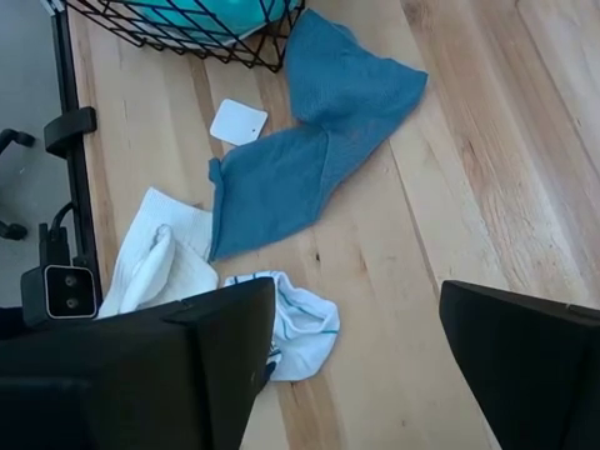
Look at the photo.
Please compute the straight-line distance between the surface at [573, 386] and the white tag at [239, 120]. Use a full sentence.
The segment joining the surface at [573, 386] and the white tag at [239, 120] has a length of 0.326 metres.
Which of the surface at [573, 386] and the surface at [478, 363] is at the front, depth-wise? Use a full sentence.
Of the surface at [573, 386] and the surface at [478, 363], nearest the camera position is the surface at [573, 386].
distance camera the surface at [548, 431]
Use a full sentence.
The distance from the camera to the surface at [548, 431] is 0.067 metres.
Could you estimate how far the white tag at [239, 120] is from the camera? Use a full sentence.
From the viewpoint of this photo, the white tag at [239, 120] is 0.352 metres away.
What depth does the camera see the surface at [351, 148] at? Use a full sentence.
The distance from the camera to the surface at [351, 148] is 0.301 metres.
